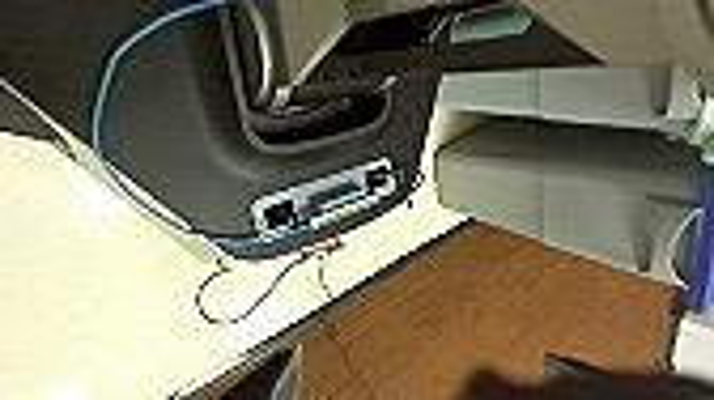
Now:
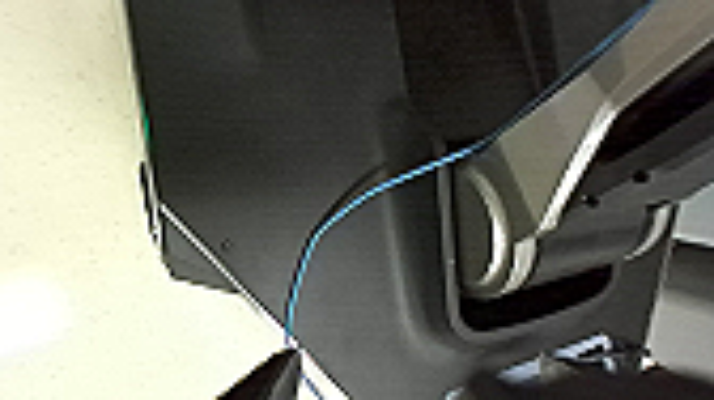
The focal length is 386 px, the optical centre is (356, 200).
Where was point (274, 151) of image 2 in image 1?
out of view
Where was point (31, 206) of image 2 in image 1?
out of view
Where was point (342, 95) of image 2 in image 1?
out of view
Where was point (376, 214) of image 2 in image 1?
[165, 41]
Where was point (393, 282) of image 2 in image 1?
[191, 104]
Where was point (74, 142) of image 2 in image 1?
out of view
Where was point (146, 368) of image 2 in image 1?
out of view
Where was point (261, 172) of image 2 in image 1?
out of view
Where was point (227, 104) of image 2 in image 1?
out of view
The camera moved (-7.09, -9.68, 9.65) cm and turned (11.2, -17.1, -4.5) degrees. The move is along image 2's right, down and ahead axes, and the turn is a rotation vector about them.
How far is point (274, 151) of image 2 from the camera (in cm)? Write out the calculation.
Same point in image 1: out of view, so can't triangulate
Depth by eye ≈ 32.0 cm
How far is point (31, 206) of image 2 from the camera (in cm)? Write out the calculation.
Same point in image 1: out of view, so can't triangulate
Depth by eye ≈ 53.1 cm
